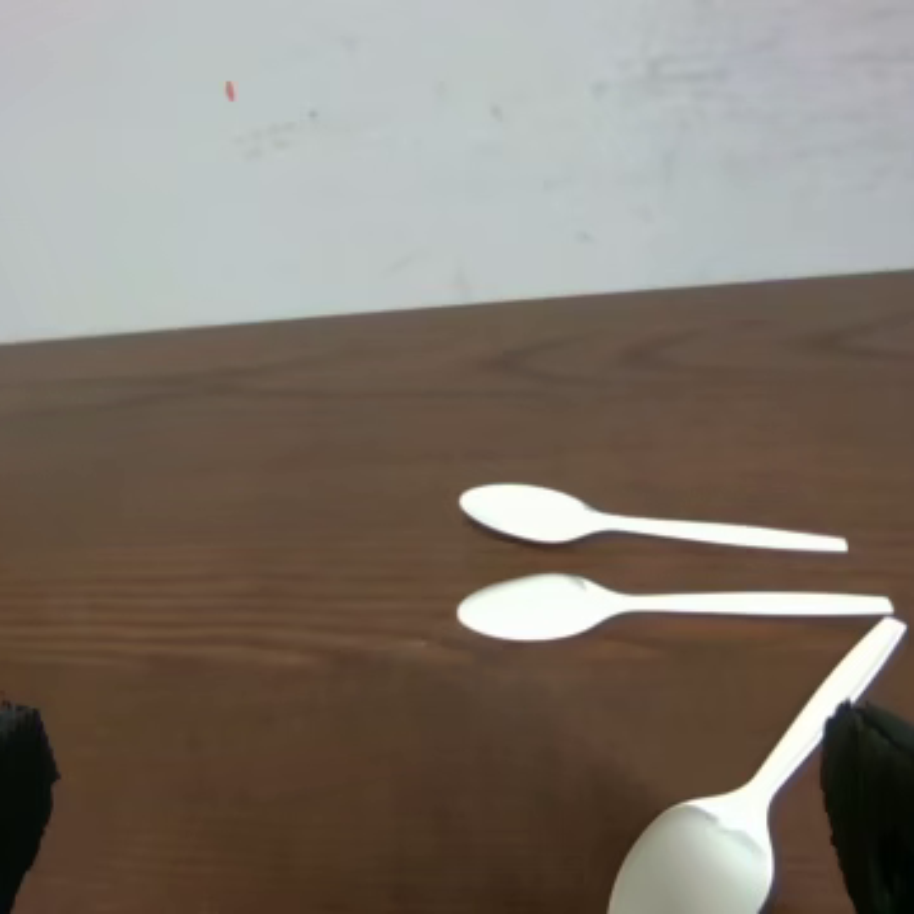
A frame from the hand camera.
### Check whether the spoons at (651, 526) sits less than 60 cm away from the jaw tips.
yes

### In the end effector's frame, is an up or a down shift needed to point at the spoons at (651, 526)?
down

